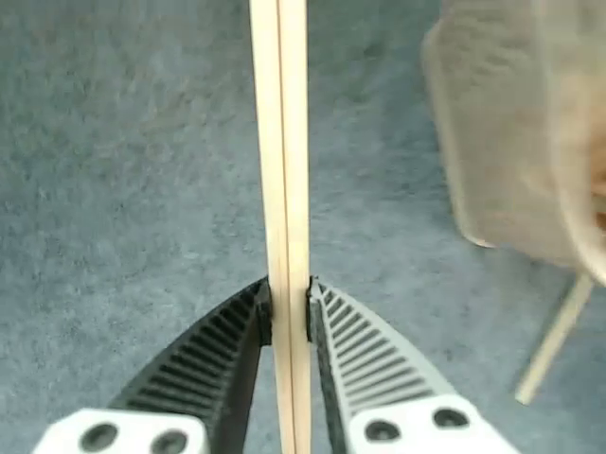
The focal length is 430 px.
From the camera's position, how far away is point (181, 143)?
0.962 feet

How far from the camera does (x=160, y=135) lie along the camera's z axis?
295 millimetres

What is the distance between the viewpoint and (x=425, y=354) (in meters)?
0.278

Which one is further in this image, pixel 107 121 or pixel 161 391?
pixel 107 121

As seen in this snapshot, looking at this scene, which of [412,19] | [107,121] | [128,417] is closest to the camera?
[128,417]

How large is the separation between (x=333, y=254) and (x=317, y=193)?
0.042 meters

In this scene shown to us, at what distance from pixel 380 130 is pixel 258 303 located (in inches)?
7.30

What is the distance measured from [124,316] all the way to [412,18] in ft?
0.911

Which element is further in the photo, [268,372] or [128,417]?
[268,372]

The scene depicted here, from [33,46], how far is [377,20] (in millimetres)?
240

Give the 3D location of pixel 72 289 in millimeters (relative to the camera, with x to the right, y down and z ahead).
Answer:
(-167, 46, 312)

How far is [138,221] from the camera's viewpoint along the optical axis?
0.301 metres

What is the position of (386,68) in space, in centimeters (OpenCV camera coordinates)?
(5.3, -10.0, 27.0)

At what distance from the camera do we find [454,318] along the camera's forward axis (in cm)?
27.4

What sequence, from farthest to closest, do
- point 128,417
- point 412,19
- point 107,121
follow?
point 107,121 → point 412,19 → point 128,417

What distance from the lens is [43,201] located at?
1.020 feet

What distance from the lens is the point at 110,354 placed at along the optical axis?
31.0 cm

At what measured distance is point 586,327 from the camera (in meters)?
0.262

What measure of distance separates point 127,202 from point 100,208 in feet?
0.067

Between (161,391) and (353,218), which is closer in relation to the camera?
(161,391)

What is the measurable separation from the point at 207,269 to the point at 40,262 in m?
0.128

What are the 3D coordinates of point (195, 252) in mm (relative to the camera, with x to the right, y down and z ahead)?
(-74, 17, 297)

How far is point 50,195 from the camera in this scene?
0.310 m
